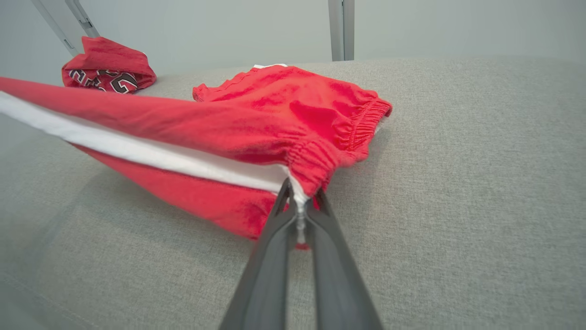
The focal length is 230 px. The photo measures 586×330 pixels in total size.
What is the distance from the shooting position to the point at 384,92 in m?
0.280

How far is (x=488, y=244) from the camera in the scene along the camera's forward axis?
0.143m

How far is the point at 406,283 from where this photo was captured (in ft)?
0.457

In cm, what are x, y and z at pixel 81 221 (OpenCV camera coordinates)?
(-22.6, 6.1, 23.1)

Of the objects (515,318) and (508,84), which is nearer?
(515,318)

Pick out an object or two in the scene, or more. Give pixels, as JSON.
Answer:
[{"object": "garment", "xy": [257, 133]}]

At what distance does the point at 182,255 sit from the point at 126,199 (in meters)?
0.107

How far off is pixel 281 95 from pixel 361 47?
0.525 m

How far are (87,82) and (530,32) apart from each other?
0.964m

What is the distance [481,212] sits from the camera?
0.157 metres

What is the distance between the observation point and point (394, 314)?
0.131 m

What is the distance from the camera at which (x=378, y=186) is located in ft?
0.609

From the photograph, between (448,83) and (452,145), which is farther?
(448,83)

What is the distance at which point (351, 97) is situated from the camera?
211mm

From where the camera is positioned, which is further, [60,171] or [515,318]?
[60,171]

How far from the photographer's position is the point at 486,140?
0.199 metres

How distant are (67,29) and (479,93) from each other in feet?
4.088

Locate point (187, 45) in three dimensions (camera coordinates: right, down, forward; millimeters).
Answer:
(-379, -419, 784)
